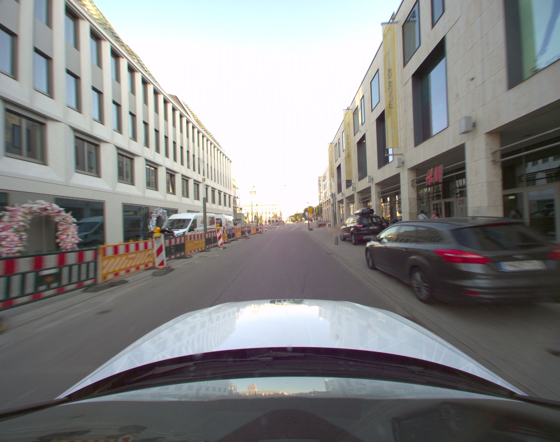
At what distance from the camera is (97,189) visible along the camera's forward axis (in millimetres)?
11738

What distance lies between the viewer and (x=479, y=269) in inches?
117

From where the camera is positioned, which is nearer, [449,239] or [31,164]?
[449,239]

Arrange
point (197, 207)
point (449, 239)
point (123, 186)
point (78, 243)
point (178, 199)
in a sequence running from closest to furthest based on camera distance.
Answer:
1. point (449, 239)
2. point (78, 243)
3. point (123, 186)
4. point (178, 199)
5. point (197, 207)

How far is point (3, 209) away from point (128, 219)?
360 inches

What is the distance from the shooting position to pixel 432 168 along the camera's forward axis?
41.1 ft

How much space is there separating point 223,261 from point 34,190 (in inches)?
338

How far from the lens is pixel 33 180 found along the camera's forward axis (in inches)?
349

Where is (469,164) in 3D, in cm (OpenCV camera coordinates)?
(721, -212, 816)

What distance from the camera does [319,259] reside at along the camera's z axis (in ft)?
28.1

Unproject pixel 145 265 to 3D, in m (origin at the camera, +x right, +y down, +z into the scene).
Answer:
(-4.67, 1.53, 7.06)

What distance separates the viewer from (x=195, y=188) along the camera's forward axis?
2488 cm

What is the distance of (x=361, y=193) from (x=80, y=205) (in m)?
36.6

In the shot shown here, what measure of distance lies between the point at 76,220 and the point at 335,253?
1238 cm

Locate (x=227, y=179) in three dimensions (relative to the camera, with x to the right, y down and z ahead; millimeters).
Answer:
(-9667, -6852, 35922)

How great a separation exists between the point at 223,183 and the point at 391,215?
2512cm

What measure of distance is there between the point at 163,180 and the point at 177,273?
45.4 ft

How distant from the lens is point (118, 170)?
13516 millimetres

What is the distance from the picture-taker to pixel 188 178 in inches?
888

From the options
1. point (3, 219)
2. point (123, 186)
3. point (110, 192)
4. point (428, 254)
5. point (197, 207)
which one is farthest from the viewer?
point (197, 207)

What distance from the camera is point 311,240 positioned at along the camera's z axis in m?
17.5

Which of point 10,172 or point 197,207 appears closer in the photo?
point 10,172

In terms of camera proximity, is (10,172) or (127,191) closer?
(10,172)
